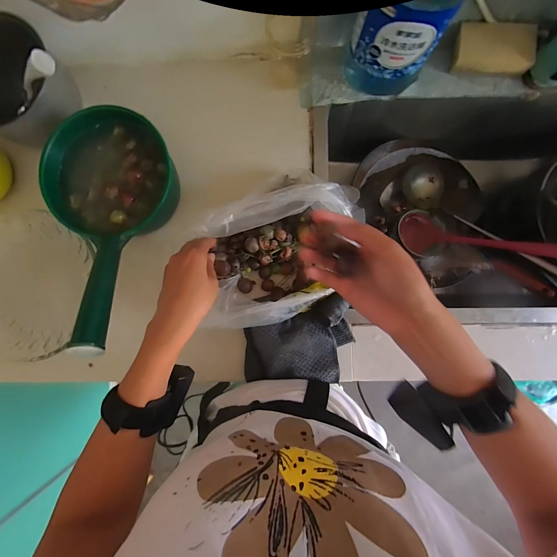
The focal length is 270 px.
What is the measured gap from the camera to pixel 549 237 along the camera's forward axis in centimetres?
49.6

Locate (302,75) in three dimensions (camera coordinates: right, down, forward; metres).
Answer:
(0.039, -0.334, 0.450)

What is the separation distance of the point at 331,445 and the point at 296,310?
0.188 m

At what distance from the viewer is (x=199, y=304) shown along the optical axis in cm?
30.1

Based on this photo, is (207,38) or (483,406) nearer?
(483,406)

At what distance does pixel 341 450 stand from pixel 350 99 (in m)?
0.505

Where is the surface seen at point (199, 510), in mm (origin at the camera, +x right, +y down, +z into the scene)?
(-53, 155, 183)

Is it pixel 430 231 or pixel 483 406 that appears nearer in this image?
pixel 483 406

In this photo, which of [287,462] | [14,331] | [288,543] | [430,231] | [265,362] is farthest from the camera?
[430,231]

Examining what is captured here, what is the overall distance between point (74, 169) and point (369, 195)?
555 millimetres

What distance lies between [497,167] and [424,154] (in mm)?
759

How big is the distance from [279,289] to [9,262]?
0.462 meters

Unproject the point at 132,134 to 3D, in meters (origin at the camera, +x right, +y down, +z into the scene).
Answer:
(-0.216, -0.213, 0.403)

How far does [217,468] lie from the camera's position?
211mm

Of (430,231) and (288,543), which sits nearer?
(288,543)

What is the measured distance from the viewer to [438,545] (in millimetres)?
172

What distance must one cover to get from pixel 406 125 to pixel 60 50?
0.685 meters

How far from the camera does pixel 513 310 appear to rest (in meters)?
0.422

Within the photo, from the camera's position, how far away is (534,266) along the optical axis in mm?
503

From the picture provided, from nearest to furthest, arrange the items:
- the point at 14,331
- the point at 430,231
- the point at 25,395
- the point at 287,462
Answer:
the point at 287,462 < the point at 14,331 < the point at 430,231 < the point at 25,395

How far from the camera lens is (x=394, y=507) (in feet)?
0.616

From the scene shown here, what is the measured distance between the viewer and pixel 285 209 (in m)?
0.376

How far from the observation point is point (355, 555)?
165mm
